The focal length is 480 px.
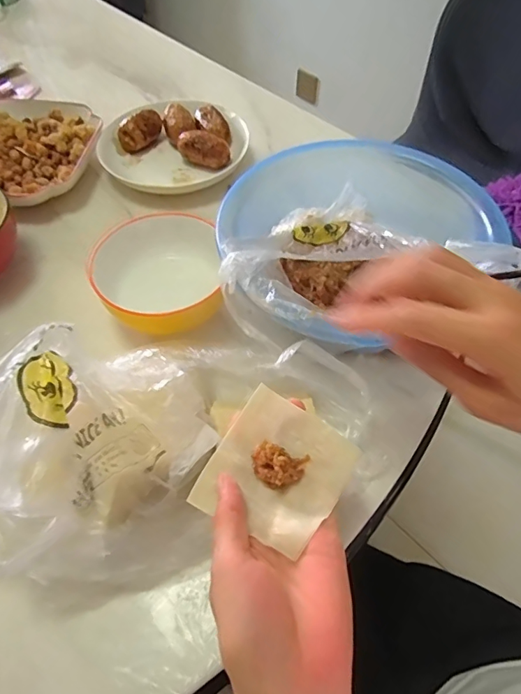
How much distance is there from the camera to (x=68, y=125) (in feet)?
1.881

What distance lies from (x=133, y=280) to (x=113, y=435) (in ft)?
0.616

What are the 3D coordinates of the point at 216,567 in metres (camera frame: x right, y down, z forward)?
(-0.023, 0.113, 0.242)

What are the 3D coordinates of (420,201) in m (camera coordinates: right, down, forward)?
(0.186, -0.169, 0.558)

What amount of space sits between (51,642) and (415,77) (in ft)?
5.359

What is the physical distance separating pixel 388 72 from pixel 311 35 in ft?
0.871

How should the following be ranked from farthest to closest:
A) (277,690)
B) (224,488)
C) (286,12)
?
1. (286,12)
2. (224,488)
3. (277,690)

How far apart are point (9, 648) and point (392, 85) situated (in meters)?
1.661

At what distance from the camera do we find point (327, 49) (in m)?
1.495

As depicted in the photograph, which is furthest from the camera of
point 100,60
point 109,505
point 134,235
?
point 100,60

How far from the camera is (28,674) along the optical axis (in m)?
0.288

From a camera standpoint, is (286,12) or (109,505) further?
(286,12)

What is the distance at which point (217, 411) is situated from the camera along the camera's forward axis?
0.372 meters

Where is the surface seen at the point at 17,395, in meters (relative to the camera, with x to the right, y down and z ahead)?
(-0.143, 0.029, 0.277)

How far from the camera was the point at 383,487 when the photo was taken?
1.177 feet

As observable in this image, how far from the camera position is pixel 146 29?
2.638ft

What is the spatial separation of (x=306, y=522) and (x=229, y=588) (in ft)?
0.198

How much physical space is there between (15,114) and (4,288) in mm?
262

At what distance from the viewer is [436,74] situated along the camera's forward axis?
107.5 centimetres

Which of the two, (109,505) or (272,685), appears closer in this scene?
(272,685)

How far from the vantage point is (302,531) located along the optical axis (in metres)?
0.266

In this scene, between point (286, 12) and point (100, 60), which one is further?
point (286, 12)

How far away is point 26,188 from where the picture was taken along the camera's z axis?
0.510 metres
